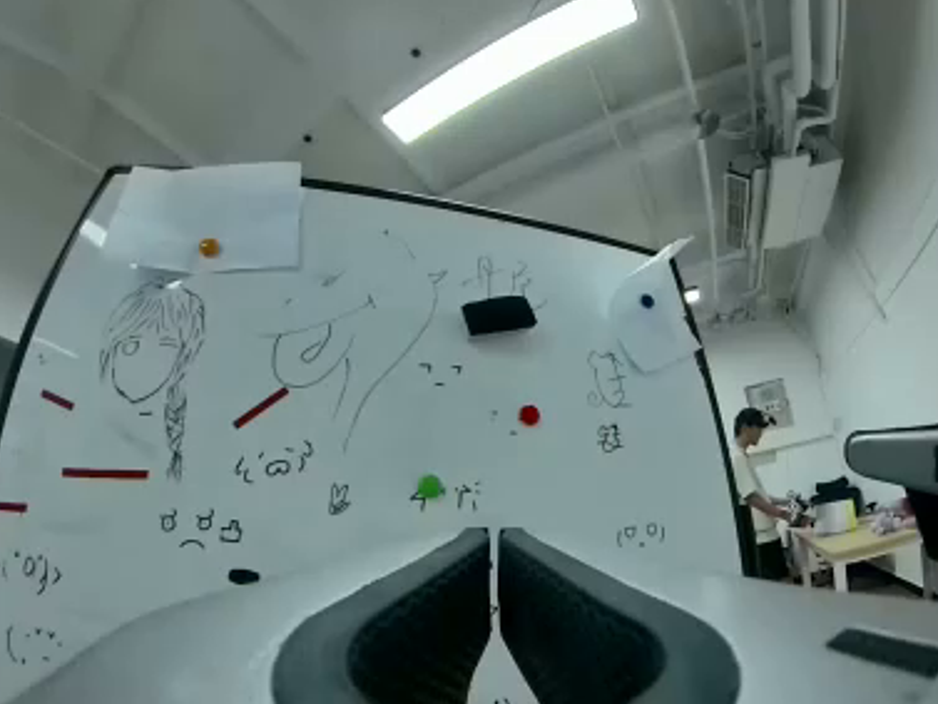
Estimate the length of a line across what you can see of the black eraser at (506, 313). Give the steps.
True size ≈ 11.0 cm
Endpoints: (462, 319), (531, 310)
Size in pixels = √((531 − 462)² + (319 − 310)²) = 70 px
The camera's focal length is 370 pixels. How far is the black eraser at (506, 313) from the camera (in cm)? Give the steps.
Depth = focal length × true size / size in pixels = 370 × 11.0 / 70 = 58.1 cm
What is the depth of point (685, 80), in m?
1.540
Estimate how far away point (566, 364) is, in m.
0.608
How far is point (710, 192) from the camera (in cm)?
223.0
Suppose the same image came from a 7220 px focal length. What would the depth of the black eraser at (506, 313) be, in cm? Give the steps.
Depth = focal length × true size / size in pixels = 7220 × 11.0 / 70 = 1134.6 cm
